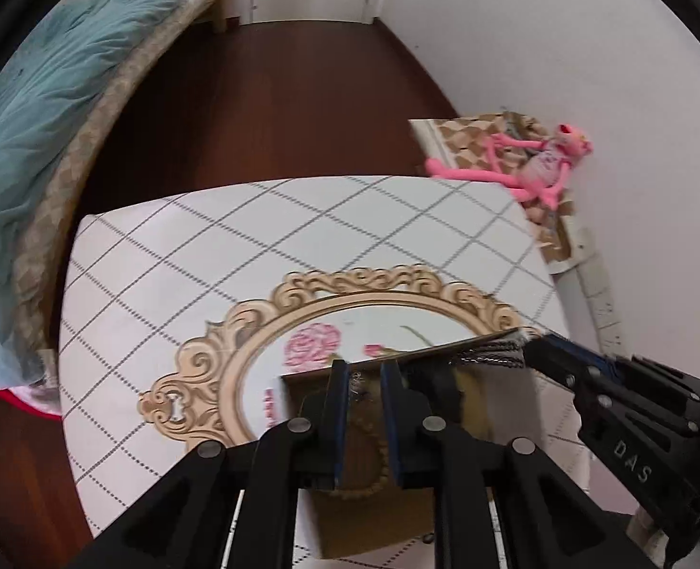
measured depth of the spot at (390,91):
1.154 meters
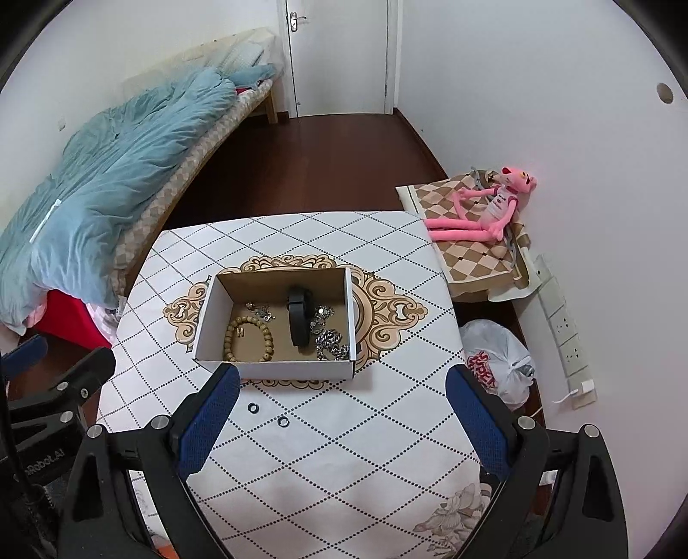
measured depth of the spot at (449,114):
1.038 meters
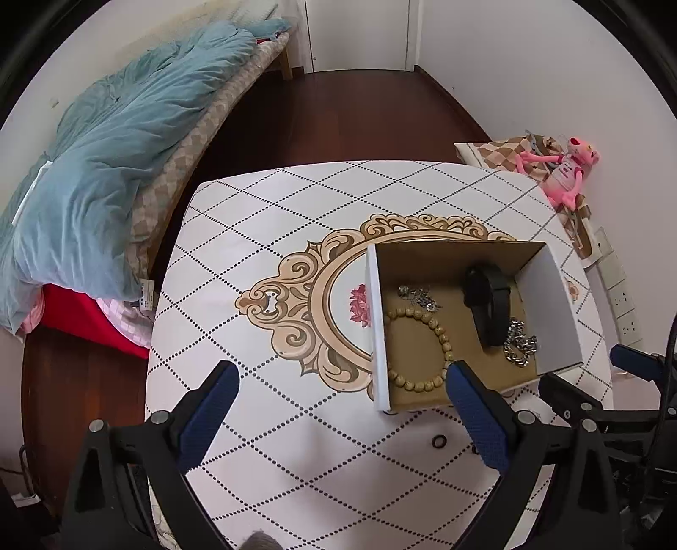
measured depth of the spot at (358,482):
0.177 meters
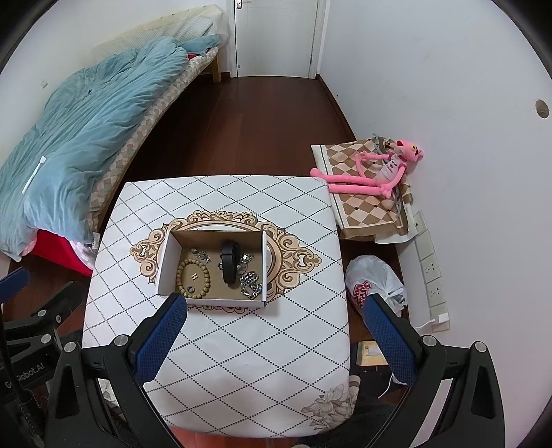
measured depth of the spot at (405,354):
0.064 meters
